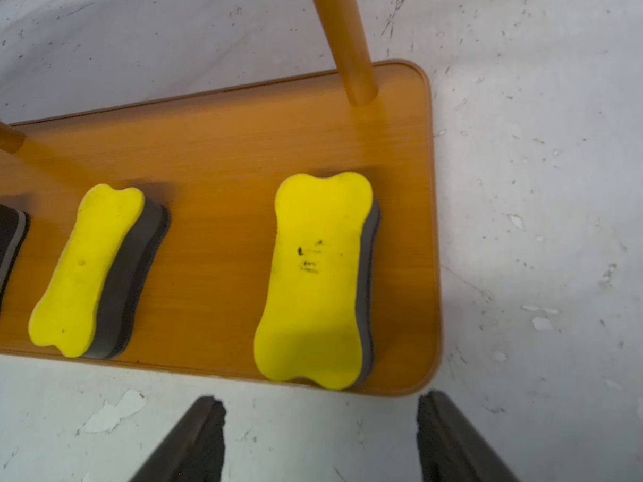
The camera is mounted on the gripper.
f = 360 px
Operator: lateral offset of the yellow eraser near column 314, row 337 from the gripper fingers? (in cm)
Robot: 0.2 left
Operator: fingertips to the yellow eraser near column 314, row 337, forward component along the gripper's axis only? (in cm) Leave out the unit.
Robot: 2.6
